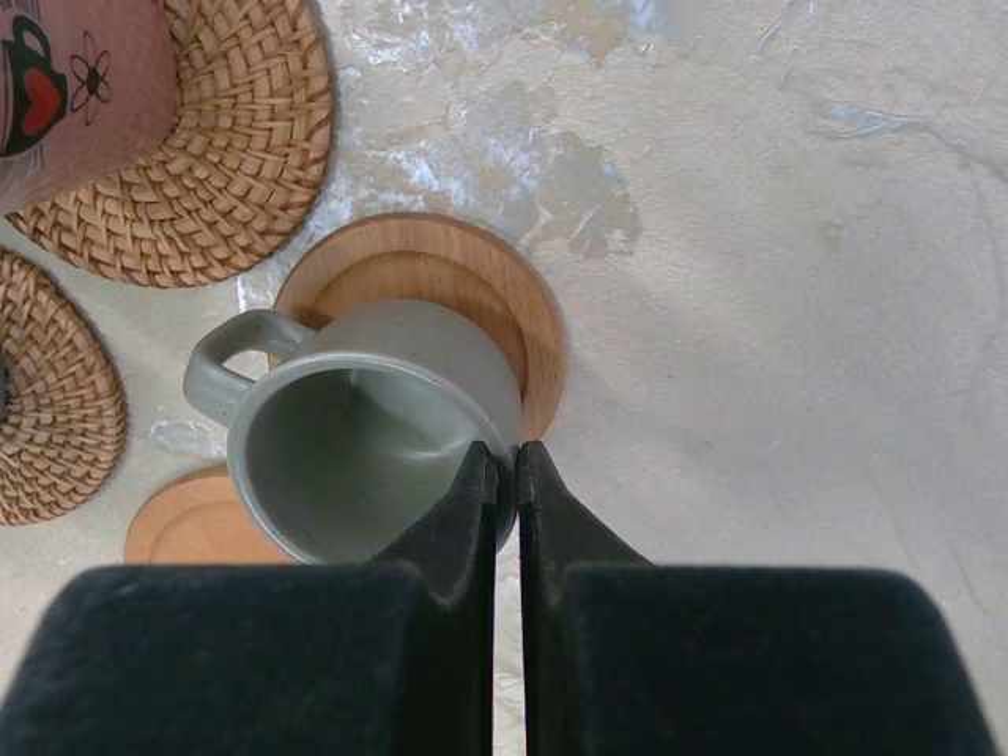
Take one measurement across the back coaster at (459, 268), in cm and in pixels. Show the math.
Actual span ≈ 7.9 cm
Opposite edges: (321, 239), (565, 364)
Apparent span = √((565 − 321)² + (364 − 239)²) = 274 px
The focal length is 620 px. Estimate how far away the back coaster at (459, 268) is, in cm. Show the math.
Distance from the camera = focal length × actual span ÷ apparent span = 620 × 7.9 ÷ 274 = 17.9 cm
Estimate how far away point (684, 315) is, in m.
0.187
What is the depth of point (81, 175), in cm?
12.8
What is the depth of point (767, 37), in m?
0.160
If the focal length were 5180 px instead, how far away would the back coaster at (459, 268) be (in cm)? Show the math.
Distance from the camera = focal length × actual span ÷ apparent span = 5180 × 7.9 ÷ 274 = 149.4 cm
